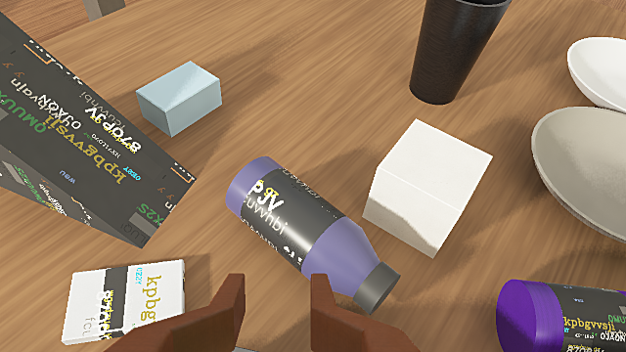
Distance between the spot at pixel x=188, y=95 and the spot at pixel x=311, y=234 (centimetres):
16.6
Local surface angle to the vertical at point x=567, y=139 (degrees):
56
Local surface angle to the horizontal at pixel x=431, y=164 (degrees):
0
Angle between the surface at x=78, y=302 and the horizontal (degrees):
0
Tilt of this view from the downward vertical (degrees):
40
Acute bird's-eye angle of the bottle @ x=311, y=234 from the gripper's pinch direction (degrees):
42
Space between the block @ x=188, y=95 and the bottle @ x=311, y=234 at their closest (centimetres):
9.4
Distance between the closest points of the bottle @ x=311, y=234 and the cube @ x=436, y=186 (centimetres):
2.6
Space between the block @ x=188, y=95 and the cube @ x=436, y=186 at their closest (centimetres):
16.2
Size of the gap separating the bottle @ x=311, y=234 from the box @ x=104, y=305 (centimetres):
4.4
